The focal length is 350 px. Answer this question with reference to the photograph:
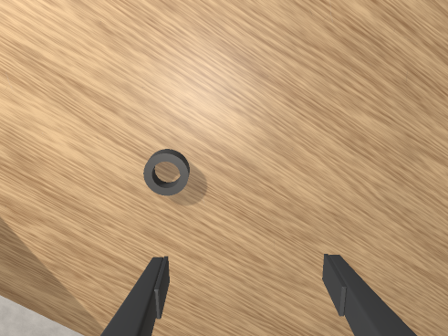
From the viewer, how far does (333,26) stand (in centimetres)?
37.2

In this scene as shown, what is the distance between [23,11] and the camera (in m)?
0.36

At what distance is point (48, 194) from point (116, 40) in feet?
0.66

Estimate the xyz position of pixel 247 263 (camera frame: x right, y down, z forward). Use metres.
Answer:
(0.030, 0.124, 0.463)

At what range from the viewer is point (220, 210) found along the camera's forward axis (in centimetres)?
43.9

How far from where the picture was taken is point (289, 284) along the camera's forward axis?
47.4 cm

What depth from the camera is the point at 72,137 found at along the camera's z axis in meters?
0.41

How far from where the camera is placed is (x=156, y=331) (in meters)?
0.50

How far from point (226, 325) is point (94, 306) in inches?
7.18

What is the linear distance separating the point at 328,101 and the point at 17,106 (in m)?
0.35

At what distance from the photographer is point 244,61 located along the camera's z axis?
38.3 centimetres

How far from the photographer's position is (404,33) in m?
0.38

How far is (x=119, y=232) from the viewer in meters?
0.45

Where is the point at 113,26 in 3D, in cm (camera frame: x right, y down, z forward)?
(-11.6, -14.8, 37.0)

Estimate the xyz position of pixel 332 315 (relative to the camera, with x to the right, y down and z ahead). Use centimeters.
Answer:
(15.0, 20.3, 49.1)

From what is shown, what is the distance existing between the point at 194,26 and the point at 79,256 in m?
0.32
